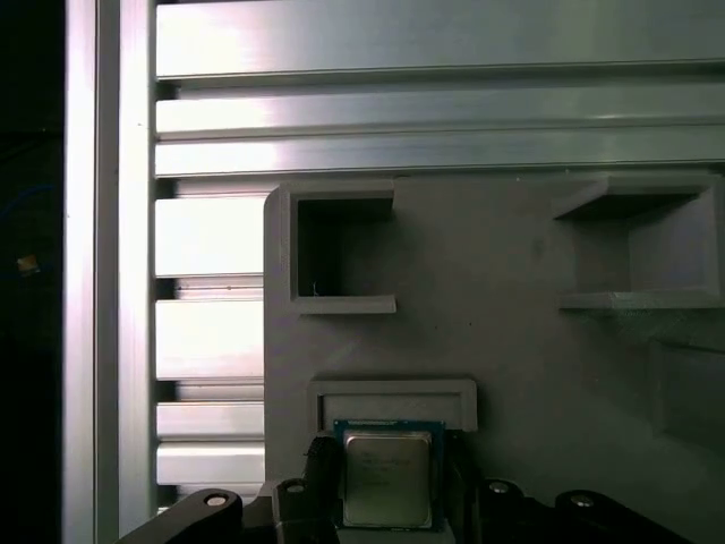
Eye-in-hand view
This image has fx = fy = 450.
### How far does the surface at (x=116, y=523) lie from the point of view of this shot? A rough figure will do.
17cm

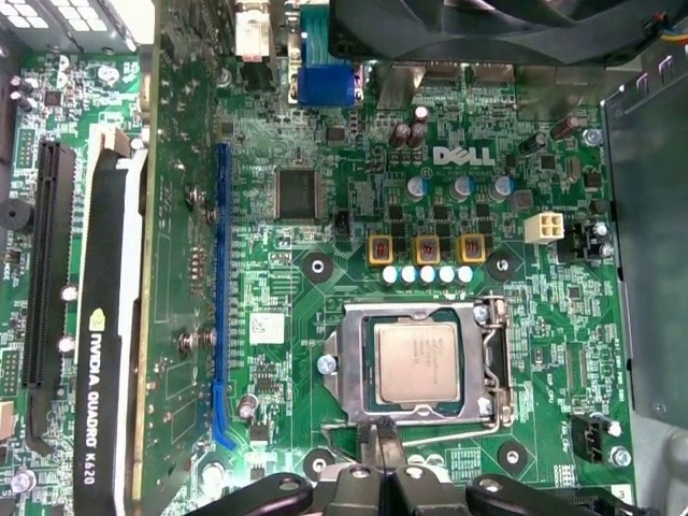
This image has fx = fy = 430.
### How far does the surface at (x=505, y=316) lie from the point of view of this shot? A rough figure will do.
17cm

